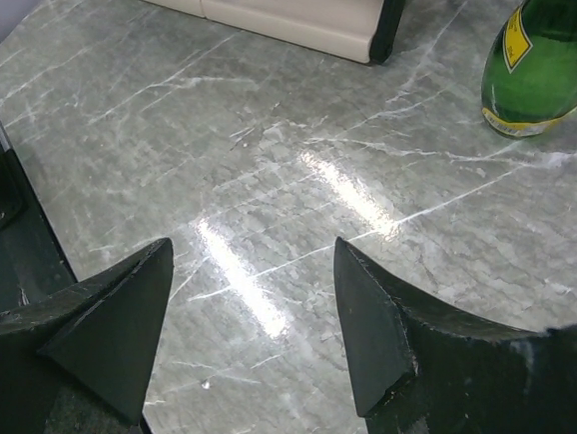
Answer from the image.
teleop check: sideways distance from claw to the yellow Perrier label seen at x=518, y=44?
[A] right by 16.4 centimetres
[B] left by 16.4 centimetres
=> [A]
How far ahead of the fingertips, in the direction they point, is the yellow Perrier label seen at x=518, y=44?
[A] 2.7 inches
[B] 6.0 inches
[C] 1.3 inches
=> [B]
